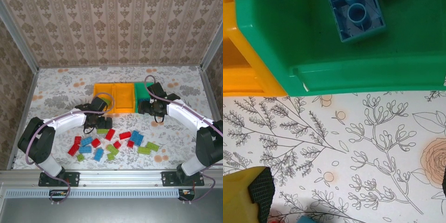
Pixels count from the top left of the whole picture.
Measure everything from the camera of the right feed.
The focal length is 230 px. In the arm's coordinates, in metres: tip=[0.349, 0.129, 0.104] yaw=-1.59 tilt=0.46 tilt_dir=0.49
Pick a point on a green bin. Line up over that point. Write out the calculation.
Green bin: at (360, 73)
Where the gripper would land: (383, 129)
Offset right in the picture ≈ -0.009 m
Offset up in the picture ≈ 0.043 m
Picture right, in the arm's axes = (cos(yaw), sin(yaw)) = (cos(-1.59), sin(-1.59)) = (-0.019, -1.000)
Picture up, in the arm's axes = (-sin(yaw), cos(yaw)) = (1.000, -0.019)
Move = offset right × picture right + offset up × picture up = -0.009 × (-0.019, -1.000) + 0.043 × (1.000, -0.019) = (0.043, 0.008) m
New position = tip + move = (0.349, 0.129) + (0.043, 0.008) = (0.392, 0.137) m
Length of the move = √(0.043² + 0.008²) = 0.044 m
Lined up before moving (within 0.02 m)? 0.044 ≥ 0.02, so no
